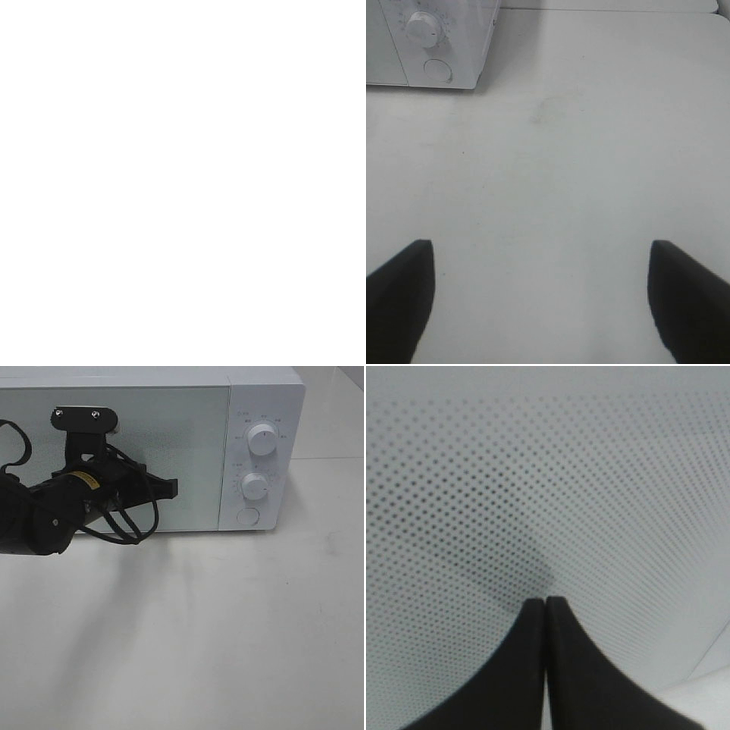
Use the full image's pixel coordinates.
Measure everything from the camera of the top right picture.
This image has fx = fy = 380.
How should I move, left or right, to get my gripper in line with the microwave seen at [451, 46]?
Left

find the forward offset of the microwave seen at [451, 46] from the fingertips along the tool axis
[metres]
0.387m

